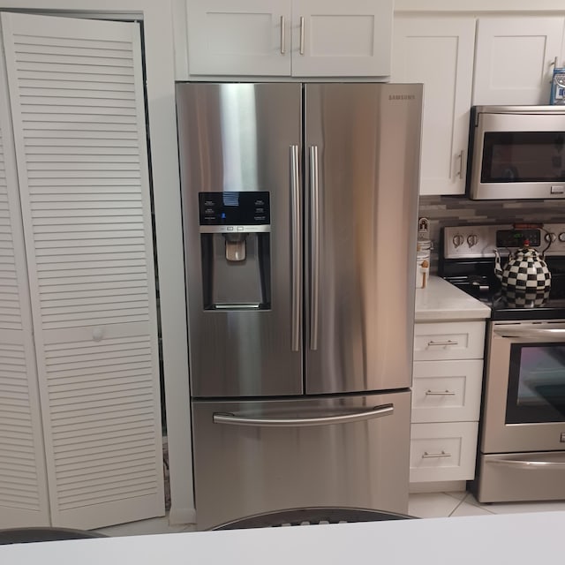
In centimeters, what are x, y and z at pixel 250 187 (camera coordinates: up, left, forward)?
(33, 11, 184)

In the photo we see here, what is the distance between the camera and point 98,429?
2143 mm

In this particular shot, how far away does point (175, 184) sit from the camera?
2.02 m

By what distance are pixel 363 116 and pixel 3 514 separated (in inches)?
82.3

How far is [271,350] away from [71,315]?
0.79 m

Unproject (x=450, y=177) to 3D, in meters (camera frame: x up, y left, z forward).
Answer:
(0.49, -0.79, 2.48)

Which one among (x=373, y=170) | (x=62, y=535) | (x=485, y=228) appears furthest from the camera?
(x=485, y=228)

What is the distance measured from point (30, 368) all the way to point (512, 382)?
77.7 inches

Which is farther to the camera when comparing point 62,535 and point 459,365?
point 459,365

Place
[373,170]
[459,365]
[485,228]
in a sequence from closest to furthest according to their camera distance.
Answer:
[373,170] → [459,365] → [485,228]

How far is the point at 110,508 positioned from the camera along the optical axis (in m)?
2.23

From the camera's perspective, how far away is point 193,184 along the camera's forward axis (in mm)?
1829

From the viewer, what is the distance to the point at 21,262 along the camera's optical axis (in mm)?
1957

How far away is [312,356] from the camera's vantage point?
1.97 meters

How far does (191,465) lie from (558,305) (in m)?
1.71

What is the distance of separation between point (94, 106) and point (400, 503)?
1946mm

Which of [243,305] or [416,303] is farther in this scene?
[416,303]

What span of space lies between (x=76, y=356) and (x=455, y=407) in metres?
1.61

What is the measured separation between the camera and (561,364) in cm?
228

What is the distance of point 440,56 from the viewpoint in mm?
2348

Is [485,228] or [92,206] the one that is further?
[485,228]

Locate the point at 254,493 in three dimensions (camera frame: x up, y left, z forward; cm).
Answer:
(-82, 11, 205)

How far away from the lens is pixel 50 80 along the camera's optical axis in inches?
74.0
